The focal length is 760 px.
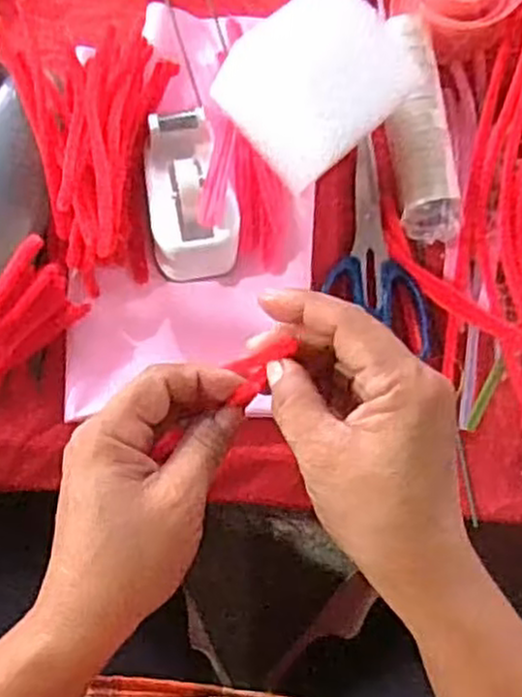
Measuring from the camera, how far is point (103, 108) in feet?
1.602

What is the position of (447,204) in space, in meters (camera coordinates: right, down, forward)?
(0.120, -0.090, 0.524)

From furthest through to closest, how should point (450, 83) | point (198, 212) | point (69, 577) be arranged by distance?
point (450, 83), point (198, 212), point (69, 577)

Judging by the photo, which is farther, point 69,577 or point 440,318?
point 440,318

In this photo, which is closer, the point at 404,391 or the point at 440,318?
the point at 404,391

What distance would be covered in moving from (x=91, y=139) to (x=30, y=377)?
151 mm

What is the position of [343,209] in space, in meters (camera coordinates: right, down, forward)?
(0.054, -0.090, 0.538)

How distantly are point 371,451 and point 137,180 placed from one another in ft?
0.946

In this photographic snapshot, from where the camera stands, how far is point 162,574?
0.296 m

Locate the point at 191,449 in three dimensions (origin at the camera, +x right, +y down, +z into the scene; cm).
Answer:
(-3.0, 4.3, 31.8)

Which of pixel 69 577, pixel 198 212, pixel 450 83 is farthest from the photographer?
pixel 450 83

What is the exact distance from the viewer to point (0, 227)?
0.496m

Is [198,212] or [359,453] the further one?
[198,212]

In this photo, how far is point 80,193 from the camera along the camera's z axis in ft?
1.561

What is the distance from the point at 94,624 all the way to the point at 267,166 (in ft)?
1.069

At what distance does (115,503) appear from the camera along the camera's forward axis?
11.47 inches

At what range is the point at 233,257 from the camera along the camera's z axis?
1.672 feet

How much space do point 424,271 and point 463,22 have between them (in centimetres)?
16.9

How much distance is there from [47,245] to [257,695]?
1.029 feet

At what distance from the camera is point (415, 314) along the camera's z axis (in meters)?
0.516

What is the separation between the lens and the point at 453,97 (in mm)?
573

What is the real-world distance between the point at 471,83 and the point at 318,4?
14.7 centimetres

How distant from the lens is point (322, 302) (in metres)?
0.310
